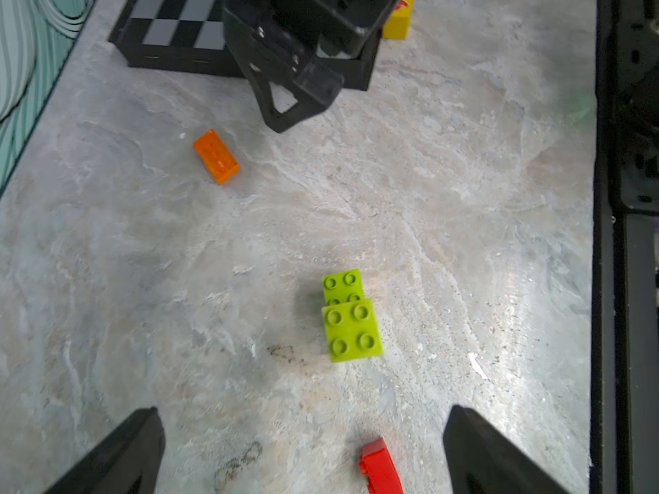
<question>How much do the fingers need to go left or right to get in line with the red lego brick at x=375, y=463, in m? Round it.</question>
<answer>0.06 metres to the right.</answer>
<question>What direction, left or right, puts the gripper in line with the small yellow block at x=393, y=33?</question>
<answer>Hmm, right.</answer>
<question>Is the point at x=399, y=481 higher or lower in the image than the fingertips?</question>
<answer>In the image, the point at x=399, y=481 appears lower than the fingertips.</answer>
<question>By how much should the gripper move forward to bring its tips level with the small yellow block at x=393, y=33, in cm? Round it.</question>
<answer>38 centimetres forward.</answer>
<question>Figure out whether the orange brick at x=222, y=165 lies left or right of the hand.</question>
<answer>Looks like left.</answer>
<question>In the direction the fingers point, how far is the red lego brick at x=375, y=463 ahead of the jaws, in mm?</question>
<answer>80 millimetres ahead.</answer>
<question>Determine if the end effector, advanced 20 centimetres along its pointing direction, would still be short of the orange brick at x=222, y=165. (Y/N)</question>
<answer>Y.</answer>
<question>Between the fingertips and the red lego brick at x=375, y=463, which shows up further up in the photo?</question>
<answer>The fingertips are further up in the photo.</answer>
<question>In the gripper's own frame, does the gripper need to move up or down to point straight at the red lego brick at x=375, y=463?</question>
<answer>It's down.</answer>
